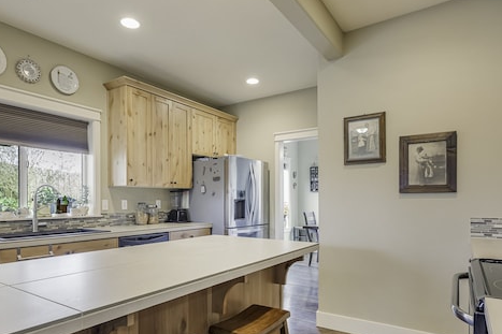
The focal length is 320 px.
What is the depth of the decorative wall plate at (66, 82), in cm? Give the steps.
Endpoints: (64, 65), (64, 94)
Real size: about 29.4 cm
Apparent size = 94 - 65 = 29 px
Distance = focal length * real size / apparent size = 320 * 29.4 / 29 = 324.4 cm
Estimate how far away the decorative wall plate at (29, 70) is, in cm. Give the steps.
Endpoints: (15, 70), (41, 70)
Real size: about 24.0 cm
Apparent size = 41 - 15 = 26 px
Distance = focal length * real size / apparent size = 320 * 24.0 / 26 = 295.4 cm
